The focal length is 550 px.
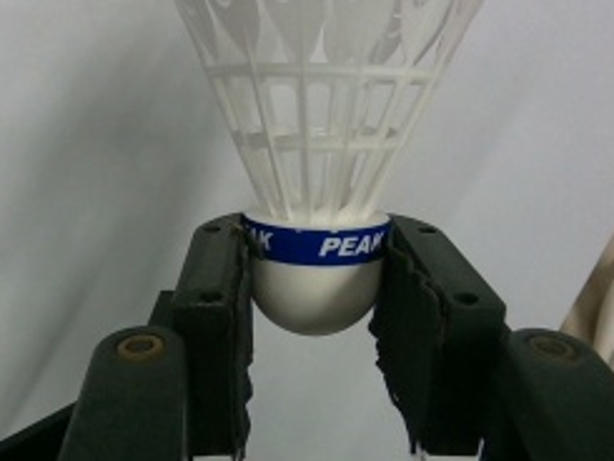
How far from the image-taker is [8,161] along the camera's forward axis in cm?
17.0

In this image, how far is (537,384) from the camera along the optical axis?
6.5 centimetres

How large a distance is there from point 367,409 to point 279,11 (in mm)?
157

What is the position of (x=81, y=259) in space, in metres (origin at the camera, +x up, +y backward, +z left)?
(-0.010, -0.174, 0.075)

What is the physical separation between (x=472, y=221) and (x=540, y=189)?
0.028 meters

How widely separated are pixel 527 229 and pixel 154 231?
0.430 feet

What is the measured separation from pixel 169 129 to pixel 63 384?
9.2 cm

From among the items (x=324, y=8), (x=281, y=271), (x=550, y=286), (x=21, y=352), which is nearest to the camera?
(x=324, y=8)

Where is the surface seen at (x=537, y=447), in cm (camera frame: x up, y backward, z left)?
(-2.3, -6.0, -2.5)

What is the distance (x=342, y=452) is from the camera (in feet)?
0.619

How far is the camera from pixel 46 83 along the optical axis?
6.79 inches

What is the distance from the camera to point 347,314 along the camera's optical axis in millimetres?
86

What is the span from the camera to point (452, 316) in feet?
0.226

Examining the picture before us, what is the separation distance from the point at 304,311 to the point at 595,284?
0.196 m

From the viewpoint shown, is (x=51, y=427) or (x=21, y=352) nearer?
(x=51, y=427)

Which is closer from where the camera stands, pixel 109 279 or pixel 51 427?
pixel 51 427

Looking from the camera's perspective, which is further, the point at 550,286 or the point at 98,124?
the point at 550,286

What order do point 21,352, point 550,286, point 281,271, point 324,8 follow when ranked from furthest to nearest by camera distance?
point 550,286 → point 21,352 → point 281,271 → point 324,8

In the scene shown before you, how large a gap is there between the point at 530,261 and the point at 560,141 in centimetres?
4.5

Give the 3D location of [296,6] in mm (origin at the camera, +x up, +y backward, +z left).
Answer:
(25, -62, 1)

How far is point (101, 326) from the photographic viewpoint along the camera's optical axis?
0.573 ft

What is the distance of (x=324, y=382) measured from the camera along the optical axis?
188 millimetres

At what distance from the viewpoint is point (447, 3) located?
0.066 m
